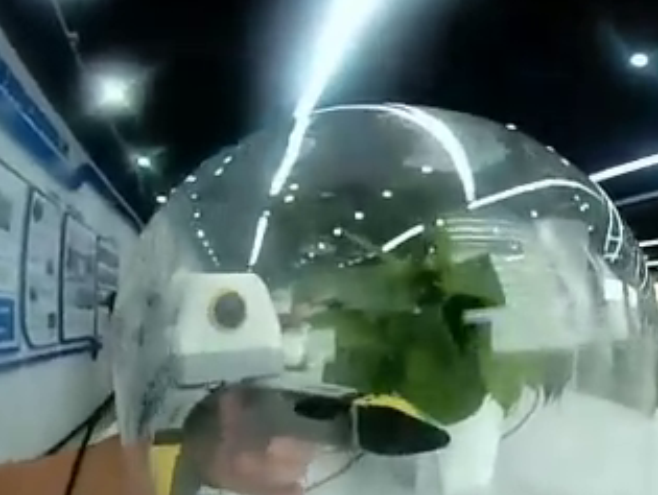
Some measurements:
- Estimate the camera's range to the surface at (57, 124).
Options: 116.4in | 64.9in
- 116.4in
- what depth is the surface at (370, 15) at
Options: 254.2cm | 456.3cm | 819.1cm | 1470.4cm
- 254.2cm
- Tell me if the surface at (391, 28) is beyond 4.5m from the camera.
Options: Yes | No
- No
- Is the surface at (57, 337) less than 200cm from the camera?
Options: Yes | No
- No
